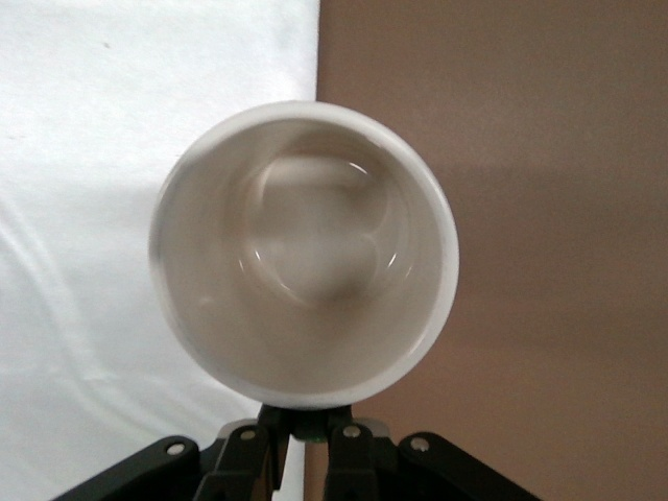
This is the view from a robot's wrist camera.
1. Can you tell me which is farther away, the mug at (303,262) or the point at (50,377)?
the point at (50,377)
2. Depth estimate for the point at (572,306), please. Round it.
28 cm
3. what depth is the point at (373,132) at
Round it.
12 cm
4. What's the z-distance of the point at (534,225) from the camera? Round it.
27 cm
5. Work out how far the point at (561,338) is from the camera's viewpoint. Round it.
29 cm
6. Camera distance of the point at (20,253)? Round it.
30 cm
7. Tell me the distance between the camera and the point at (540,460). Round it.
31 cm
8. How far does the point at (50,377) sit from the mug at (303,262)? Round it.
26 cm
